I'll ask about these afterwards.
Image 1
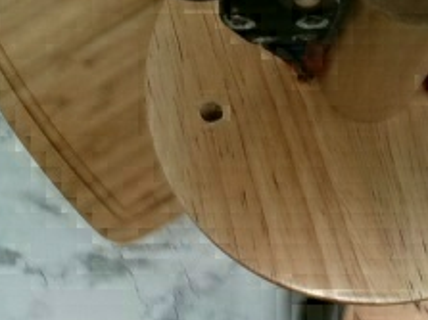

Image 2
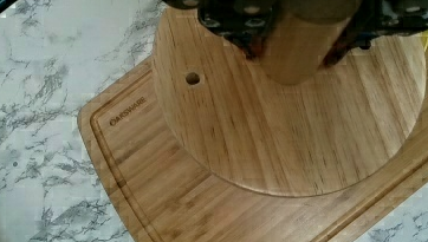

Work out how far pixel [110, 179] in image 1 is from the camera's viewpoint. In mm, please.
Around 412 mm

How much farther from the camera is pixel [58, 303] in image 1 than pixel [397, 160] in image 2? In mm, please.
60 mm

